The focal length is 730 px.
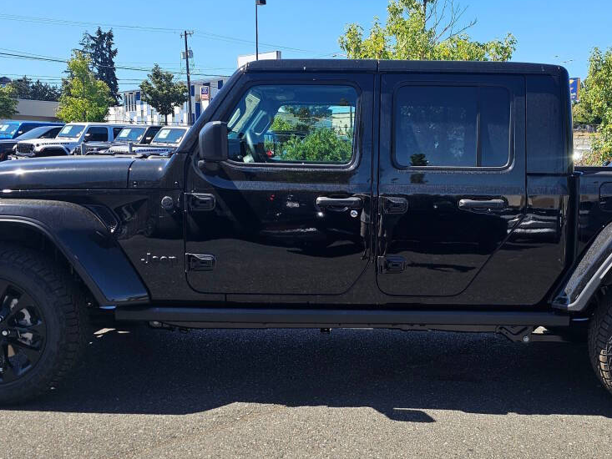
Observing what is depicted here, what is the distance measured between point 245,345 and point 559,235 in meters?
2.55

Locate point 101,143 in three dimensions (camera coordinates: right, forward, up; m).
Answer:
(-6.58, 24.71, 2.80)

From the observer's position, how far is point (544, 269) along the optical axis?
397 cm

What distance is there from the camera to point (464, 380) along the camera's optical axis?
4636 millimetres

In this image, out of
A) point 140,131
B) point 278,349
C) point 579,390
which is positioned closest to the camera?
point 579,390

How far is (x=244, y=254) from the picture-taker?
4139 millimetres

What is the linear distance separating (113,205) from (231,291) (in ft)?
2.66

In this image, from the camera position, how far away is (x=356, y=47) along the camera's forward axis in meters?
20.1

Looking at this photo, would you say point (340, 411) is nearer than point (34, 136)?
Yes

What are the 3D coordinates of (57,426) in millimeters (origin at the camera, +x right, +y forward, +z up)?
(-1300, 3993, -1045)

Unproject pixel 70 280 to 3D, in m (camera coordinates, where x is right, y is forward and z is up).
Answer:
(-1.32, 4.30, -0.29)

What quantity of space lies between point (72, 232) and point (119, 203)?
29 cm

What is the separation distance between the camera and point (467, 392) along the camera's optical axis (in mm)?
4402

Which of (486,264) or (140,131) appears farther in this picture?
(140,131)

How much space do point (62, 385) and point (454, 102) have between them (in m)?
2.81

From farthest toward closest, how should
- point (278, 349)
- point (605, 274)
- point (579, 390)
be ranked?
point (278, 349) → point (579, 390) → point (605, 274)

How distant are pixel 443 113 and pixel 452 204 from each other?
539mm

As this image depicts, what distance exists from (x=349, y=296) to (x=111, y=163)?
158cm

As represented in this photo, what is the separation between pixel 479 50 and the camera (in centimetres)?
1796

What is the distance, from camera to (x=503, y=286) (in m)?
4.02

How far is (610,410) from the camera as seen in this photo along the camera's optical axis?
4073 mm

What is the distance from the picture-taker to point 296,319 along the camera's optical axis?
412 cm
